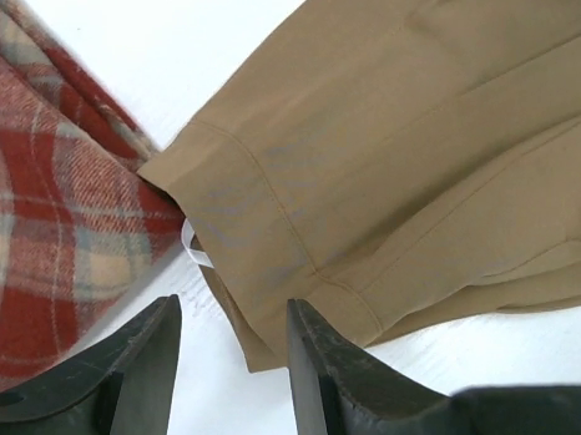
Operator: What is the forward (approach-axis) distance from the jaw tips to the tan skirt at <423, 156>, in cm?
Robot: 13.0 centimetres.
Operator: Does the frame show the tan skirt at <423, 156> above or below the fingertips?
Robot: Above.
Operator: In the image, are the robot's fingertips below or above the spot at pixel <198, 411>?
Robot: Above.
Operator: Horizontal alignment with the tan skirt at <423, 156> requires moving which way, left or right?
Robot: Right.
